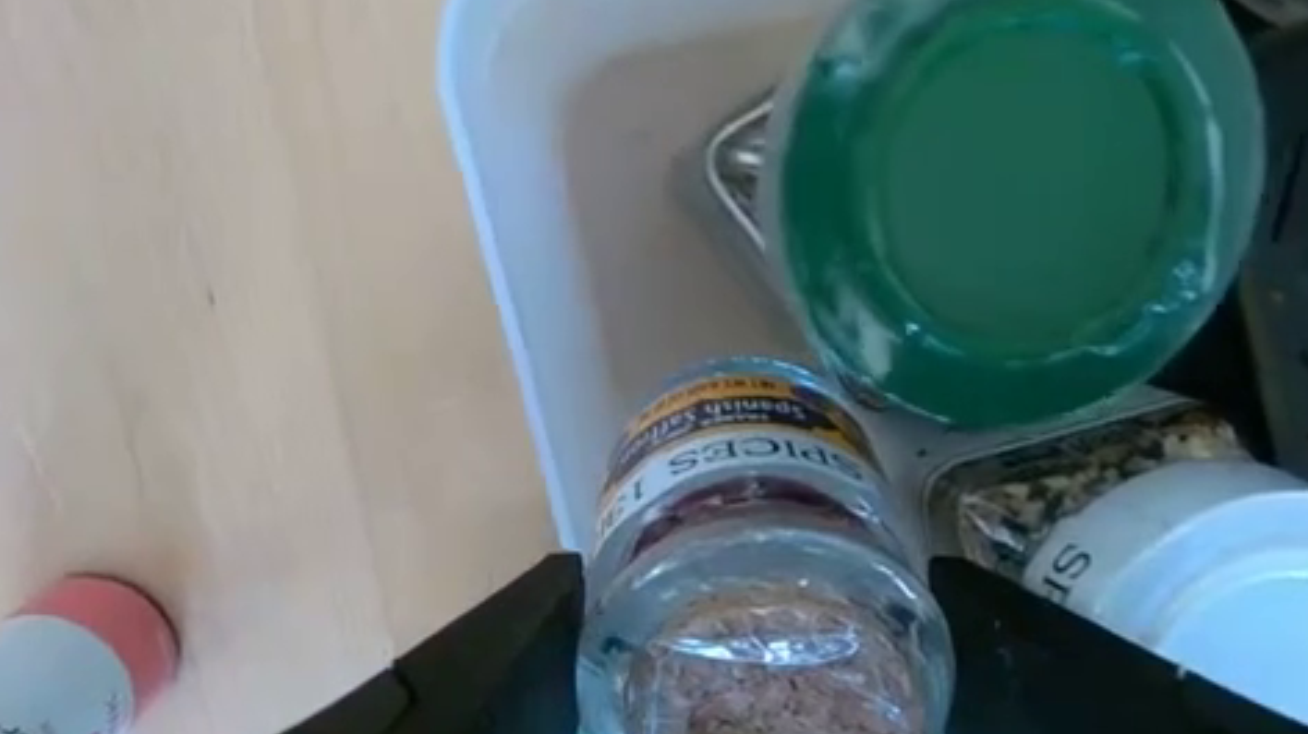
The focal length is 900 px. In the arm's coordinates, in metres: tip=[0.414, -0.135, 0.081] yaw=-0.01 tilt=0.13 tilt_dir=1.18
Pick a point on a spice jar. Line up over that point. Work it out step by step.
Spice jar: at (769, 666)
Spot straight below the gripper: (768, 595)
Gap right in the picture ≈ -0.003 m
Gap up in the picture ≈ 0.002 m
Picture right, in the arm's axes = (cos(yaw), sin(yaw)) = (cos(-0.01), sin(-0.01)) = (1.000, -0.010)
Picture up, in the arm's axes = (-sin(yaw), cos(yaw)) = (0.010, 1.000)
Move = gap right × picture right + gap up × picture up = -0.003 × (1.000, -0.010) + 0.002 × (0.010, 1.000) = (-0.003, 0.002) m
Goal = tip + move = (0.414, -0.135) + (-0.003, 0.002) = (0.411, -0.133) m
Distance to move = √((-0.003)² + 0.002²) = 0.004 m
Lined up before the move (within 0.02 m)? 0.004 < 0.02, so yes
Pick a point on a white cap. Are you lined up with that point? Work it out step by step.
White cap: at (1253, 574)
Spot straight below the gripper: (768, 595)
Gap right in the picture ≈ 0.048 m
Gap up in the picture ≈ 0.008 m
Picture right, in the arm's axes = (cos(yaw), sin(yaw)) = (cos(-0.01), sin(-0.01)) = (1.000, -0.010)
Picture up, in the arm's axes = (-sin(yaw), cos(yaw)) = (0.010, 1.000)
Move = gap right × picture right + gap up × picture up = 0.048 × (1.000, -0.010) + 0.008 × (0.010, 1.000) = (0.048, 0.008) m
Goal = tip + move = (0.414, -0.135) + (0.048, 0.008) = (0.462, -0.127) m
Distance to move = √(0.048² + 0.008²) = 0.049 m
Lined up (within 0.02 m)? 0.049 ≥ 0.02, so no
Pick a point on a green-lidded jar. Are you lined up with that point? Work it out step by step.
Green-lidded jar: at (1012, 175)
Spot straight below the gripper: (768, 595)
Gap right in the picture ≈ 0.019 m
Gap up in the picture ≈ 0.048 m
Picture right, in the arm's axes = (cos(yaw), sin(yaw)) = (cos(-0.01), sin(-0.01)) = (1.000, -0.010)
Picture up, in the arm's axes = (-sin(yaw), cos(yaw)) = (0.010, 1.000)
Move = gap right × picture right + gap up × picture up = 0.019 × (1.000, -0.010) + 0.048 × (0.010, 1.000) = (0.019, 0.048) m
Goal = tip + move = (0.414, -0.135) + (0.019, 0.048) = (0.433, -0.087) m
Distance to move = √(0.019² + 0.048²) = 0.052 m
Lined up (within 0.02 m)? 0.052 ≥ 0.02, so no
